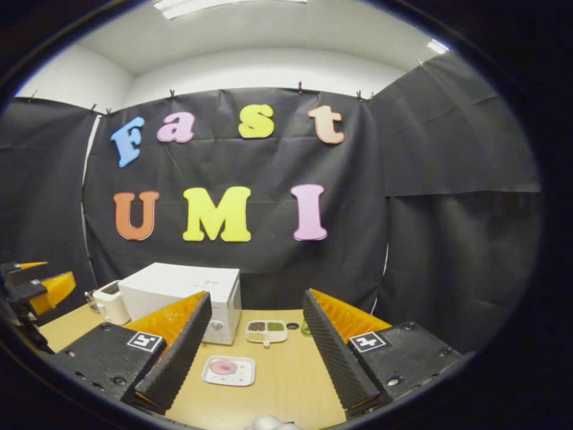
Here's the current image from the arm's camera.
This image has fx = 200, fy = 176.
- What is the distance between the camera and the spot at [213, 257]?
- 0.914 metres
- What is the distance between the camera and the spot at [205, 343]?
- 0.499 metres
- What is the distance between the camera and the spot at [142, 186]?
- 0.802 metres
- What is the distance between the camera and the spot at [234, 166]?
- 0.920 metres
